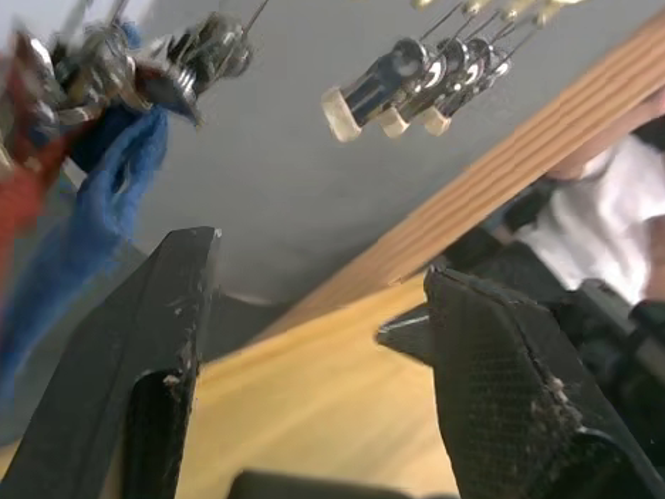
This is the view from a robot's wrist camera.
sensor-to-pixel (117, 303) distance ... 7.3 centimeters
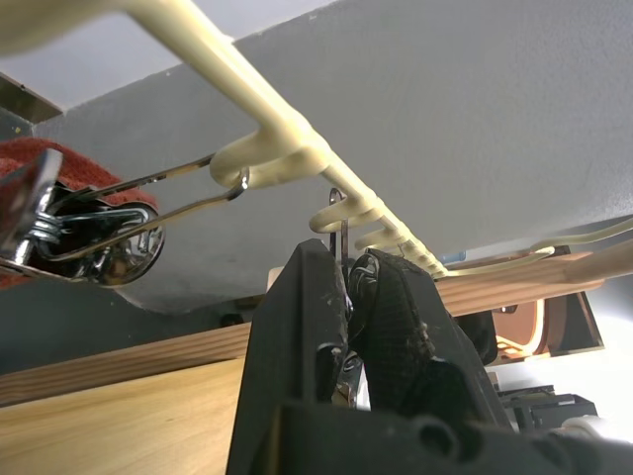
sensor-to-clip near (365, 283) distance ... 8.6 centimeters
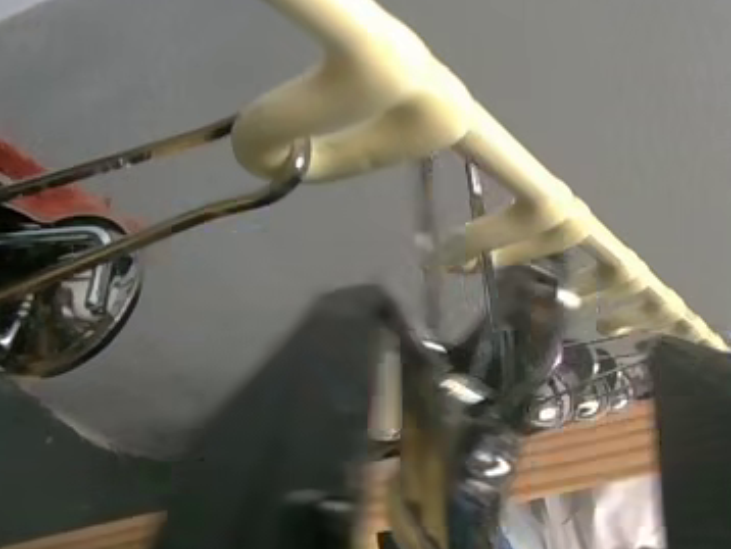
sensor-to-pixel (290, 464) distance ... 7.0 centimeters
